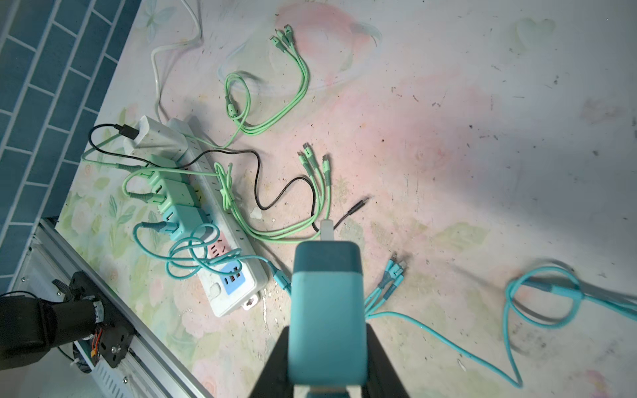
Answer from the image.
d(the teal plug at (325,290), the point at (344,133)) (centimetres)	25.3
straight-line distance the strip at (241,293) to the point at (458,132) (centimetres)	31.7
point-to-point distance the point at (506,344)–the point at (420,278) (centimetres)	9.3
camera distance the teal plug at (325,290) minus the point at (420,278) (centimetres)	-17.3
